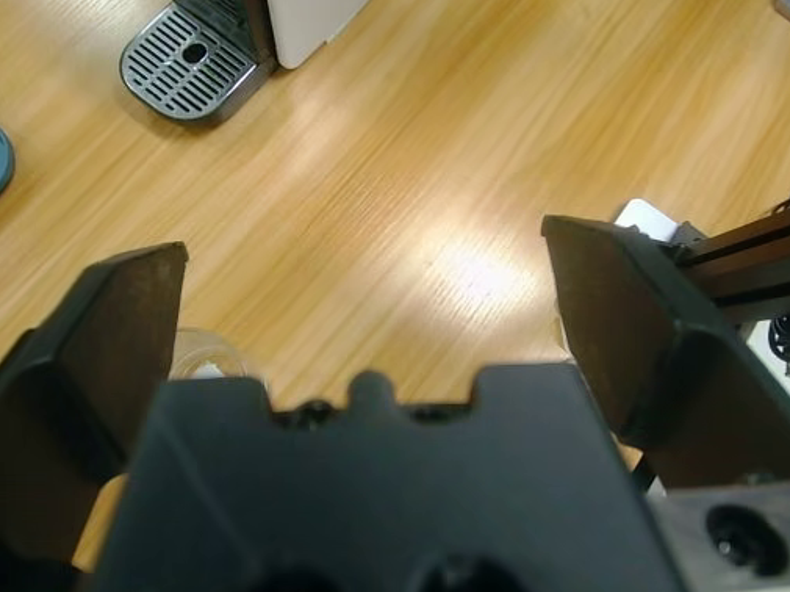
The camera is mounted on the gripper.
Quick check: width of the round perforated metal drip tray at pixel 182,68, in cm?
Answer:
Roughly 8.2 centimeters.
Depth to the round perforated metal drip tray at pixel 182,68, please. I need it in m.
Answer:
It's about 0.345 meters away.
